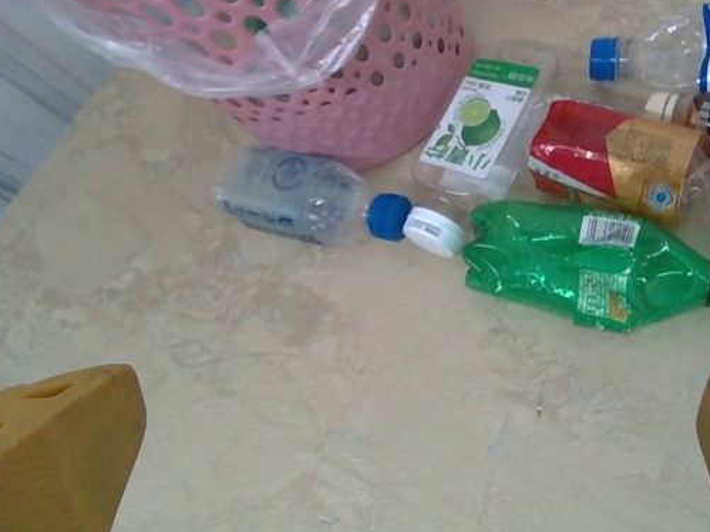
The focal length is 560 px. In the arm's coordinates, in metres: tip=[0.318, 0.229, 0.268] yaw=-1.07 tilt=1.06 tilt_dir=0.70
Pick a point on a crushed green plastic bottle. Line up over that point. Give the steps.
Crushed green plastic bottle: pixel (591, 268)
Spot straight below the gripper: (580, 493)
Gap right in the image ≈ 0.026 m
Gap up in the image ≈ 0.111 m
Image right, in the arm's axes = (cos(yaw), sin(yaw)) = (cos(-1.07), sin(-1.07)) = (0.480, -0.877)
Image up, in the arm's axes = (-sin(yaw), cos(yaw)) = (0.877, 0.480)
Move = gap right · image right + gap up · image up = 0.026 · (0.480, -0.877) + 0.111 · (0.877, 0.480) = (0.110, 0.030) m
New position = tip + move = (0.318, 0.229) + (0.110, 0.030) = (0.428, 0.259) m
Distance to move = √(0.110² + 0.030²) = 0.114 m
Already lined up (within 0.02 m)? 0.114 ≥ 0.02, so no
